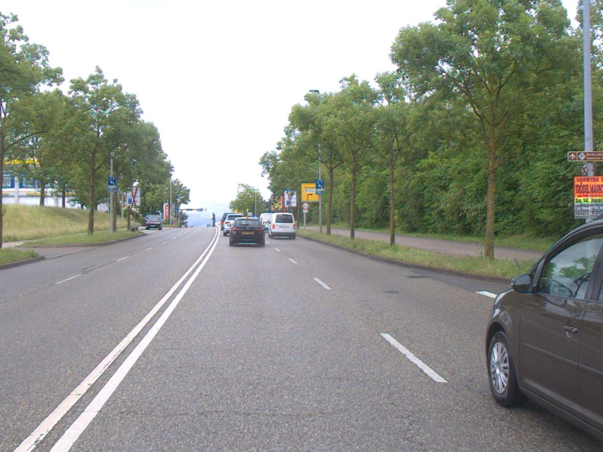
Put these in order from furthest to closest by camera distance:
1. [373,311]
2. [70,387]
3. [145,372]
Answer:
1. [373,311]
2. [145,372]
3. [70,387]

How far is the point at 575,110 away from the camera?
18727 mm

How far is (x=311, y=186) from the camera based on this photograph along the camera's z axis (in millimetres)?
62824

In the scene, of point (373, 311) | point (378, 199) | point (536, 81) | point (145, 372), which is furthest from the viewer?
point (378, 199)

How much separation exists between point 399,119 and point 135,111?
954 inches

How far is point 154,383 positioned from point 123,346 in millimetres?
1869

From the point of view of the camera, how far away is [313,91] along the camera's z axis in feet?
160

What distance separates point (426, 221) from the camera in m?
52.6

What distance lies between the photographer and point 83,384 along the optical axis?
6.60 meters

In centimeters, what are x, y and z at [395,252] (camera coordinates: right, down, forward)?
(350, 96, 2766)

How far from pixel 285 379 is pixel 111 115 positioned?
40.2 m

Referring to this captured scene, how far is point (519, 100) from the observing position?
70.9 ft

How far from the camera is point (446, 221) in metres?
46.5

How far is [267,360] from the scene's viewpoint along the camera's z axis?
7868 millimetres

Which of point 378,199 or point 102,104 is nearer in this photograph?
point 102,104

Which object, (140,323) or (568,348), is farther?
(140,323)

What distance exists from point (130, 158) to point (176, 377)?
49331 millimetres

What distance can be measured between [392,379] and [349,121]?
980 inches

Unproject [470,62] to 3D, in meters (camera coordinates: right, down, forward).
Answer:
(4.66, -4.32, 20.51)

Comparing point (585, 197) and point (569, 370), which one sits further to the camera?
point (585, 197)

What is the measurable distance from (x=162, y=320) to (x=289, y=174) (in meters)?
57.6

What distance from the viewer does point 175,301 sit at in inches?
511

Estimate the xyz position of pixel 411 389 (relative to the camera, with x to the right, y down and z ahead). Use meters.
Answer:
(0.99, 1.42, 6.74)
